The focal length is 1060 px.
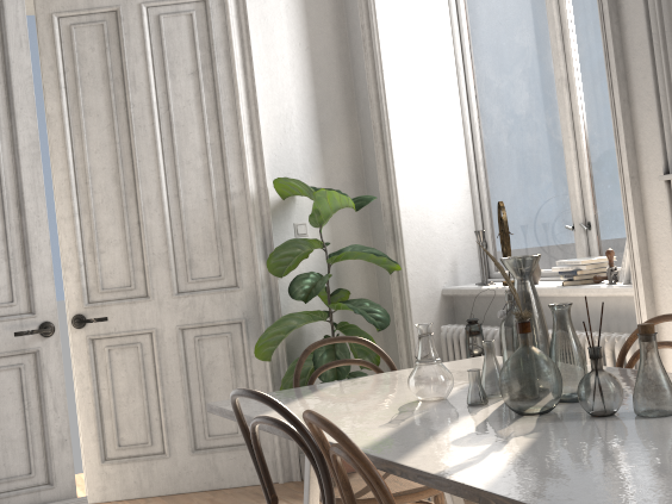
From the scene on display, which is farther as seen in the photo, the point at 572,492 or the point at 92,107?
the point at 92,107

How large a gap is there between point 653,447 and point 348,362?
174 cm

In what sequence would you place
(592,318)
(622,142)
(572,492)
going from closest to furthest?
(572,492)
(622,142)
(592,318)

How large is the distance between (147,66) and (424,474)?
158 inches

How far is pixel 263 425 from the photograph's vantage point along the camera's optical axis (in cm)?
302

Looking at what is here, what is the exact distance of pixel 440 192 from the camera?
19.0 ft

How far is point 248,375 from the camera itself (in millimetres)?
5750

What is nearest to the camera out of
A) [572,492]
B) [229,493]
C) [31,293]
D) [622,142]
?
[572,492]

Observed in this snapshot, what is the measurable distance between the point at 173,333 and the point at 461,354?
1.55 metres

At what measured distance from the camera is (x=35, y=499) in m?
5.22

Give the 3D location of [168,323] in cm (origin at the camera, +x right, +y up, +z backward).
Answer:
(-91, -39, -572)

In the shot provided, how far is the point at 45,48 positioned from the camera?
18.7 feet

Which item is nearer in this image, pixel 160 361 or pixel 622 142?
pixel 622 142

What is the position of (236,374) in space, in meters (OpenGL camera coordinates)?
(-0.54, -0.67, -5.76)

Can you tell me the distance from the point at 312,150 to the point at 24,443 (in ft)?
7.15

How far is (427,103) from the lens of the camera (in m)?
5.78

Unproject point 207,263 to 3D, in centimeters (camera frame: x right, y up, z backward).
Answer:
(-70, -6, -575)

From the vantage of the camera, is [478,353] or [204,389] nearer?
[478,353]

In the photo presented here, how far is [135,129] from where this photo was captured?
18.7 ft

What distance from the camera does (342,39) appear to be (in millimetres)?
5992

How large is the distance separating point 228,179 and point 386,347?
4.29ft

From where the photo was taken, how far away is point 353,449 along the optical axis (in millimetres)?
2079

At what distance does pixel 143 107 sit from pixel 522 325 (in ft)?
11.6
